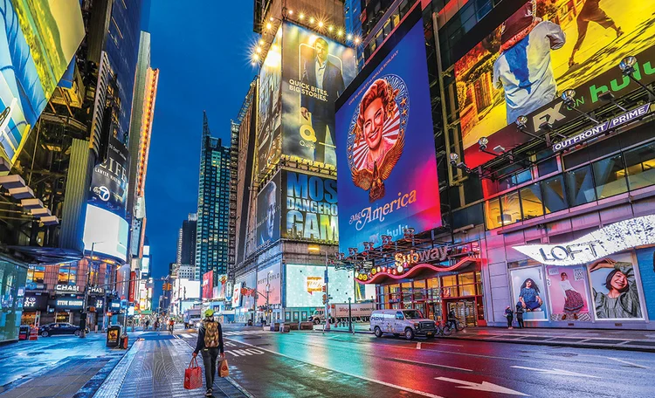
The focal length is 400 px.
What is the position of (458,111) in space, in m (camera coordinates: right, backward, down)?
(12.46, -37.97, -8.32)

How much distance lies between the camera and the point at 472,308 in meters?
34.9

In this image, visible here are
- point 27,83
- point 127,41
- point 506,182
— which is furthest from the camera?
point 127,41

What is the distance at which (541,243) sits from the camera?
2812 centimetres

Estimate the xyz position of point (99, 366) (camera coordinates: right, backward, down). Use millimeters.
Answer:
(-9380, -16453, 6869)

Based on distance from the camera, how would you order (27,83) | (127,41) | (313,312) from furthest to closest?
(313,312) > (127,41) > (27,83)

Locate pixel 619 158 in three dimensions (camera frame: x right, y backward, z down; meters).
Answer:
(17.41, -23.88, -2.42)

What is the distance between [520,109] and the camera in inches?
1166

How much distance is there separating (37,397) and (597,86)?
30.3 meters

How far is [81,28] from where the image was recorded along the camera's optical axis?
65.8 feet

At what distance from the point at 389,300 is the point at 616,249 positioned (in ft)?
88.9

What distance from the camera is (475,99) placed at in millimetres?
34625

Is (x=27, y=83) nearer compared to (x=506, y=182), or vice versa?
(x=27, y=83)

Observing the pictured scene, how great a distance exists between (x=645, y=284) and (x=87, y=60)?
41970 mm

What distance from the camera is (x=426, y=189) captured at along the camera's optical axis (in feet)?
125

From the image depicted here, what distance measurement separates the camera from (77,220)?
3203 centimetres

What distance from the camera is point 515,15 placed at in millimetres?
31641

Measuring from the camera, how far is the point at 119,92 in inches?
2288

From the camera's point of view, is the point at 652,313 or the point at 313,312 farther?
the point at 313,312

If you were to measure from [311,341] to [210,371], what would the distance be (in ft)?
61.7

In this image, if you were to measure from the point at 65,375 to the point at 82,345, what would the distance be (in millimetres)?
19027

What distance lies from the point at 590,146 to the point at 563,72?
5.31 metres

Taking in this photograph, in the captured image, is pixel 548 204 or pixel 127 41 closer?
pixel 548 204
